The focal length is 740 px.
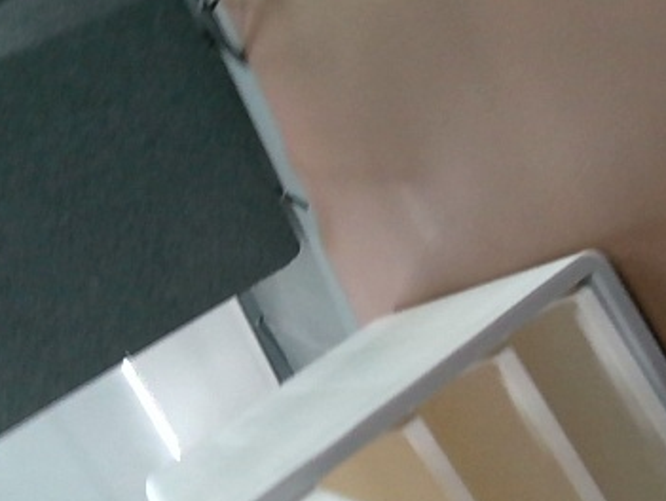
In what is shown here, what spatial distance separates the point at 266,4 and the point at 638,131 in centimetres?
38.8

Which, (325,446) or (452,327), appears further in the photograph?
(452,327)

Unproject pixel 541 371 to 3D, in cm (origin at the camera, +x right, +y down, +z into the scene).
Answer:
(11.8, 6.9, 41.3)

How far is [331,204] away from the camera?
0.754 metres

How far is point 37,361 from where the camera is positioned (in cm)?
263.1

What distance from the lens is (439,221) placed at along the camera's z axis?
1.914 ft

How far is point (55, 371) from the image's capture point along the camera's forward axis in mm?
2669

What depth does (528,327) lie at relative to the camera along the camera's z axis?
41.6 cm

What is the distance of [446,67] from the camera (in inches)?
18.74

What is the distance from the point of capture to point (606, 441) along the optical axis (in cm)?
42.6

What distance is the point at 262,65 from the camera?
725 mm

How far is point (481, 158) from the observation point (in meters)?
0.495

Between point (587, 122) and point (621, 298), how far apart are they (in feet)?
0.348

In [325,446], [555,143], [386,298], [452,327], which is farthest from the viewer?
[386,298]

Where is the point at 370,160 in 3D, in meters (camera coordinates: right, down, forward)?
(0.033, -0.076, 0.631)

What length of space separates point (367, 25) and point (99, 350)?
2.434m

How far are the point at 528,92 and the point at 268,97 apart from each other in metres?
0.380

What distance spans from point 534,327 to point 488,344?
0.127 ft

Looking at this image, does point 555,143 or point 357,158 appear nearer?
point 555,143

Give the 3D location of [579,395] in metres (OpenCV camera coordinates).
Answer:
(0.144, 0.085, 0.423)

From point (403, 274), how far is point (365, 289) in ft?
0.355

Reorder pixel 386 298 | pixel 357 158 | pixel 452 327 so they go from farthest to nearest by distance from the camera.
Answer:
pixel 386 298, pixel 357 158, pixel 452 327

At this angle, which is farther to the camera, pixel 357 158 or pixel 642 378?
pixel 357 158
